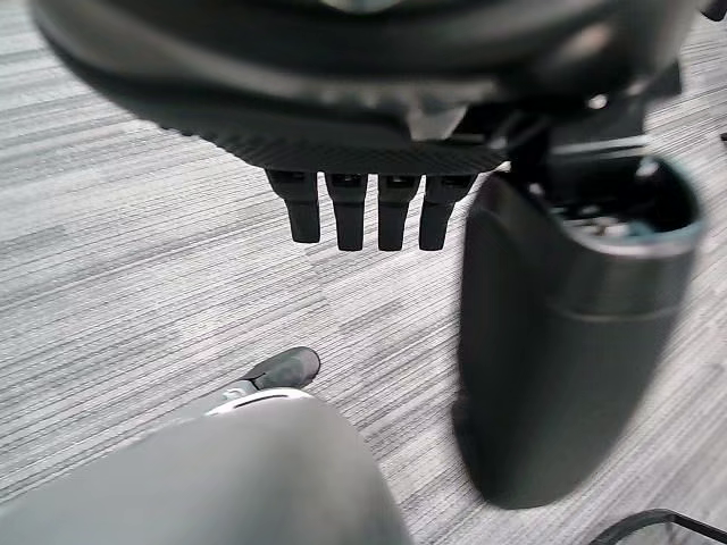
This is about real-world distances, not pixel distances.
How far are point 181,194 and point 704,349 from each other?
1.222 metres

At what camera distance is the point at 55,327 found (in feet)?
1.594

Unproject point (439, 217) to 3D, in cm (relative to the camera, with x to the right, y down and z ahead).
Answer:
(2.5, -2.8, 14.4)

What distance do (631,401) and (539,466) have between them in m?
0.030

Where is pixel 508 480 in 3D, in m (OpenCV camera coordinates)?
(0.038, 0.058, 0.102)

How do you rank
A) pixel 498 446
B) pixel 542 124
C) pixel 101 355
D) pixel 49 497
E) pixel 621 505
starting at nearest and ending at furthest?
pixel 542 124
pixel 498 446
pixel 49 497
pixel 101 355
pixel 621 505

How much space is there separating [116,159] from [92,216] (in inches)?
3.84

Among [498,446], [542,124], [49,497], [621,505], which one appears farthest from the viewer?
[621,505]

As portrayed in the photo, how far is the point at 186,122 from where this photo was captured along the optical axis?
0.061m

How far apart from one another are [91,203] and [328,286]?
0.378 meters

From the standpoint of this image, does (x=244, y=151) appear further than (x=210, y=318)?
No

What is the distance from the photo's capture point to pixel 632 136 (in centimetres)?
6.1

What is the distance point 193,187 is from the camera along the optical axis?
56.5 cm

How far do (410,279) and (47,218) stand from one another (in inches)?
22.54

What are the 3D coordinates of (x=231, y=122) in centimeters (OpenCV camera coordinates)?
(-2.6, -2.9, 6.1)

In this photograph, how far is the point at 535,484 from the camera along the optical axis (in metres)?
0.100

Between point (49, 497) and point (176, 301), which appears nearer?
point (49, 497)

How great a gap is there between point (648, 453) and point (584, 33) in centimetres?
98.5

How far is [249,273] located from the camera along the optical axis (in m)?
0.568

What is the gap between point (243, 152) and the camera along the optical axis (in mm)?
73

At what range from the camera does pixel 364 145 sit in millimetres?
68

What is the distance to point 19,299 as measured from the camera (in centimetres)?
47.7

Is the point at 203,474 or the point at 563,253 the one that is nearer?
the point at 563,253
